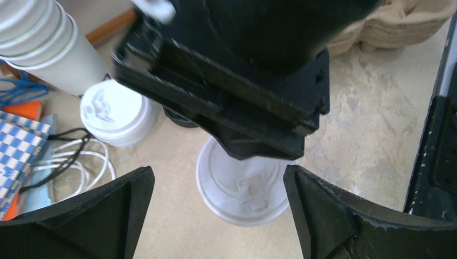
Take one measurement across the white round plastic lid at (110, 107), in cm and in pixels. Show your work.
Real size ~ 8.0 cm
Edge pixels: (84, 92), (135, 121)
Apparent size = sqrt((135 - 84)**2 + (121 - 92)**2) = 59 px
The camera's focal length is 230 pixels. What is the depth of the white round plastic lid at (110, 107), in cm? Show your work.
Distance = focal length * real size / apparent size = 230 * 8.0 / 59 = 31.2 cm
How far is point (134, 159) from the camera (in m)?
0.33
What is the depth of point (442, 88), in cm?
32.5
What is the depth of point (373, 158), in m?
0.30
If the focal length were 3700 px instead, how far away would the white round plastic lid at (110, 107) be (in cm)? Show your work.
Distance = focal length * real size / apparent size = 3700 * 8.0 / 59 = 501.7 cm
